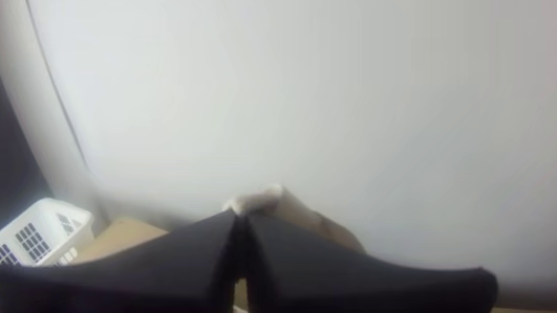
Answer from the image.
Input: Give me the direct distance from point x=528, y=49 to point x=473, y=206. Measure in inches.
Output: About 11.2 inches.
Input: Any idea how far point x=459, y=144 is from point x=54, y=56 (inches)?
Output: About 43.4 inches.
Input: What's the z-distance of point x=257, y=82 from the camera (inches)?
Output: About 25.2 inches.
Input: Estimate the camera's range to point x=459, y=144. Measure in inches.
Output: About 20.5 inches.
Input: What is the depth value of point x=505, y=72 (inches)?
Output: About 17.0 inches.
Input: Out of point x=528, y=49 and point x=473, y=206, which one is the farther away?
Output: Point x=473, y=206.
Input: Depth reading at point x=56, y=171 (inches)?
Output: About 54.5 inches.
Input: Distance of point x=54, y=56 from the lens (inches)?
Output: About 36.6 inches.
